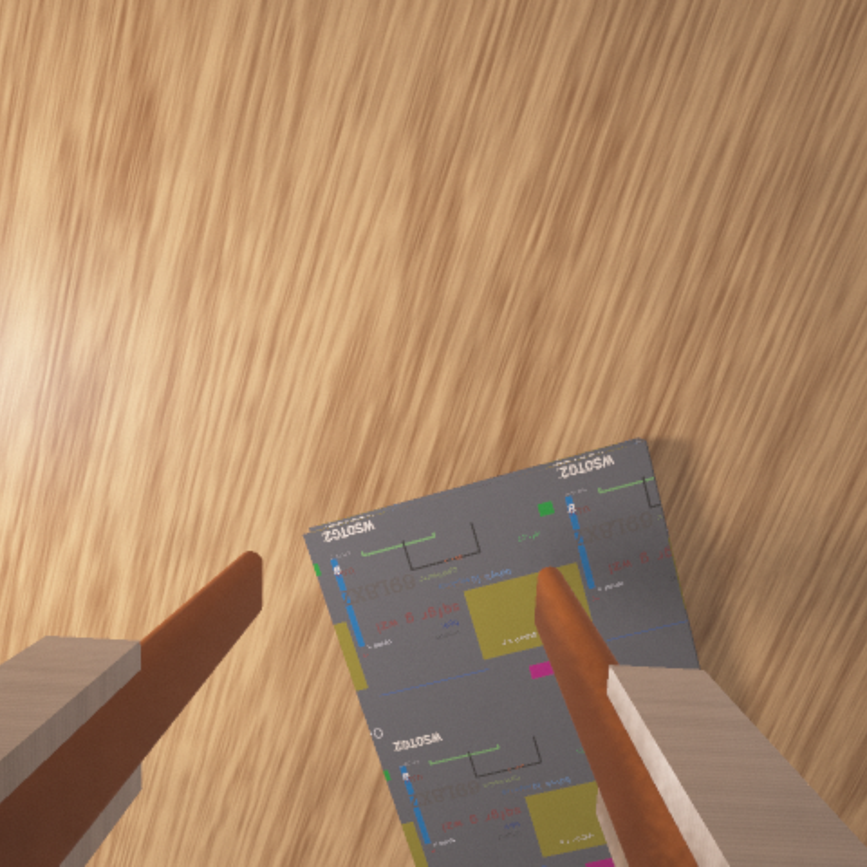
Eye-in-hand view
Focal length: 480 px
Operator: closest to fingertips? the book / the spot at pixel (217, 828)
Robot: The book
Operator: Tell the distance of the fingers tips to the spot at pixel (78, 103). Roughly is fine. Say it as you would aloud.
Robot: Twenty-three centimetres
